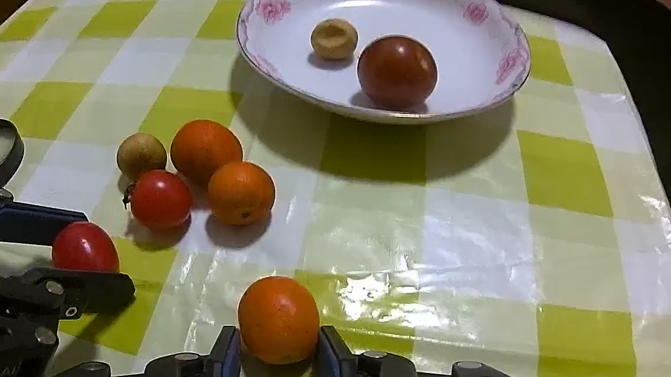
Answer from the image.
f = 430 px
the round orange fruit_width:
2.7 centimeters
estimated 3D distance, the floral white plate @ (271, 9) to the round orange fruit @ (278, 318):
22.4 centimeters
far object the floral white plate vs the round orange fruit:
The floral white plate
